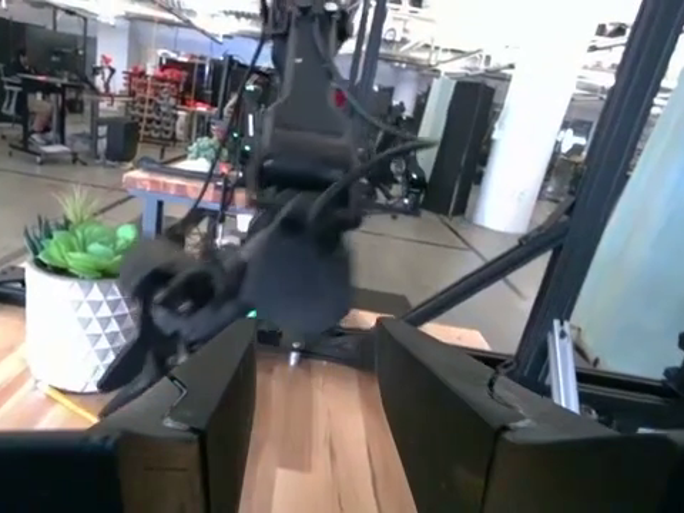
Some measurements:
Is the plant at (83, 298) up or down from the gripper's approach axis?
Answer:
down
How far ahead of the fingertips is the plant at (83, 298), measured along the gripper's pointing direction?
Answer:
30.3cm
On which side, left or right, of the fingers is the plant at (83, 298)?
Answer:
left
